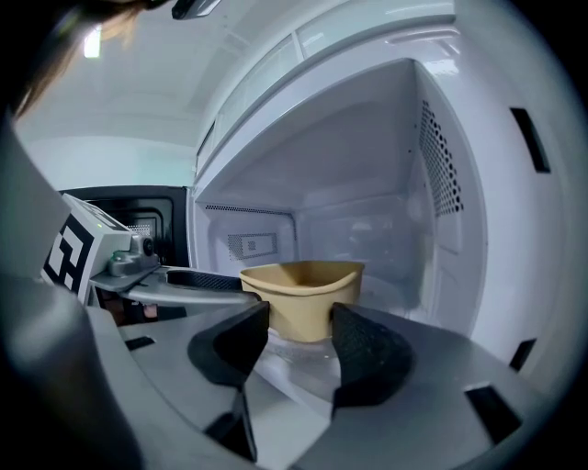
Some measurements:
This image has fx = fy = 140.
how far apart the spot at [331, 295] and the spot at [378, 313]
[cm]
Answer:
~3.6 centimetres
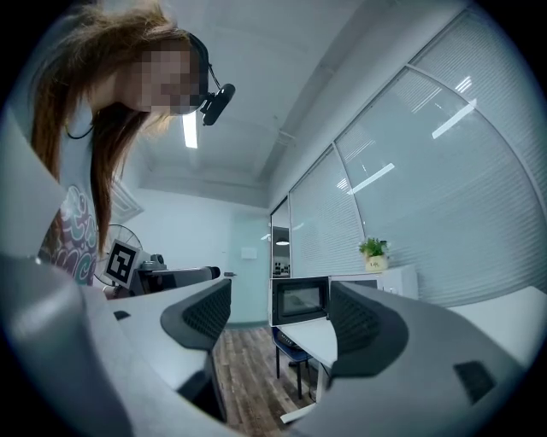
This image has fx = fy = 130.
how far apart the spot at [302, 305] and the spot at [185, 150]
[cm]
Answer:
~324.8 centimetres
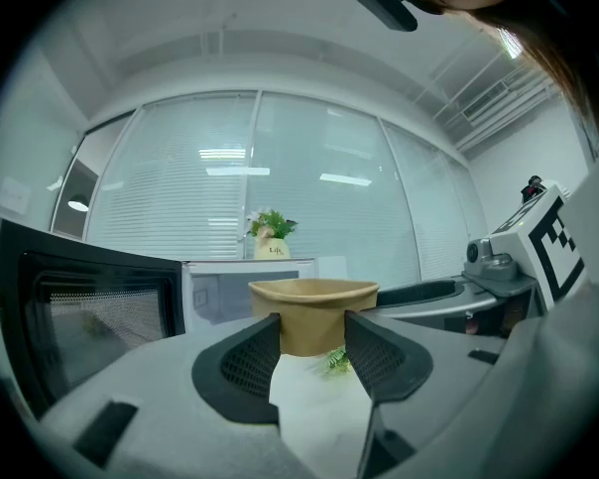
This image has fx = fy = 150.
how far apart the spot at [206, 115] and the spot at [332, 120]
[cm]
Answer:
~91.2 centimetres
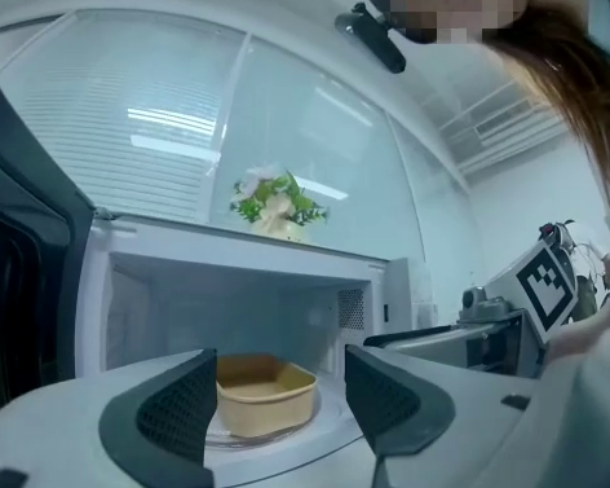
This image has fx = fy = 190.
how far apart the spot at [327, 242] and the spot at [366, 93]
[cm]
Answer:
~133.8 centimetres
